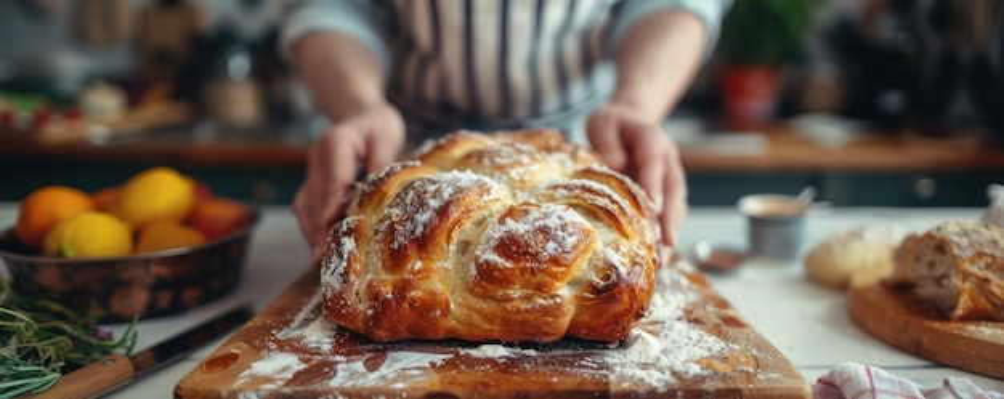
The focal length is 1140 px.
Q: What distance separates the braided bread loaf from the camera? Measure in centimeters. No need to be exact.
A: ~85 centimetres
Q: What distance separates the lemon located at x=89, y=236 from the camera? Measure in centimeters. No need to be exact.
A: ~97 centimetres
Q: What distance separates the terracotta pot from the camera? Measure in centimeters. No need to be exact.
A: ~236 centimetres
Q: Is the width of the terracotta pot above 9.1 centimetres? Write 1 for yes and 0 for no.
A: 1
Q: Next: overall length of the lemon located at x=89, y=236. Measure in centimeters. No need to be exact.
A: ~7 centimetres
